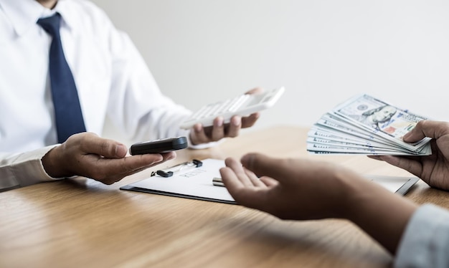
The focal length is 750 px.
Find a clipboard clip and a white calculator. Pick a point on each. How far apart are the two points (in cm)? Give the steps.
Clipboard clip: pixel (177, 168), depth ≈ 108.3 cm
White calculator: pixel (234, 107), depth ≈ 125.6 cm
Offset in the image plane ≈ 12.7 cm
Depth offset = 125.6 − 108.3 = 17.3 cm
Distance = √(offset in the image plane² + depth offset²) = √(12.7² + 17.3²) = 21.5 cm
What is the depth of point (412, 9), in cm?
177.4
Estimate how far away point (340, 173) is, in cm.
79.7
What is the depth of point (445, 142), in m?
1.006
